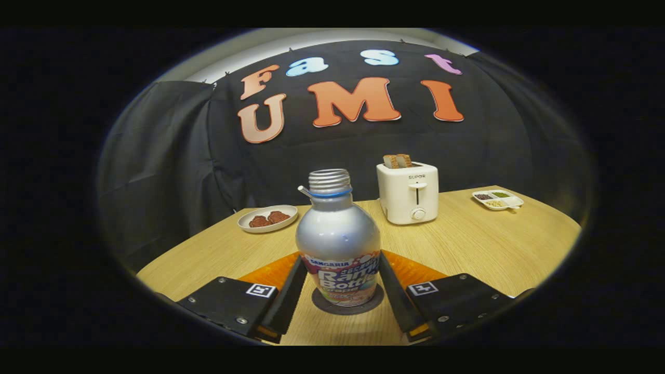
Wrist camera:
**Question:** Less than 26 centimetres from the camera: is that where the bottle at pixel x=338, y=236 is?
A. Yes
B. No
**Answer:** A

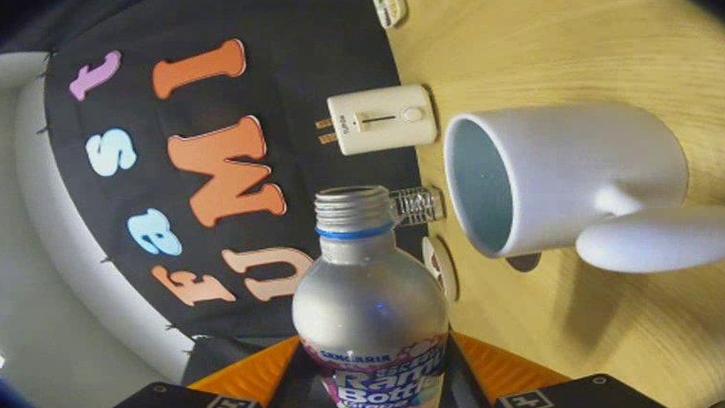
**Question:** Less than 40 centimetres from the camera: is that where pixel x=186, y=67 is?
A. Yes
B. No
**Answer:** B

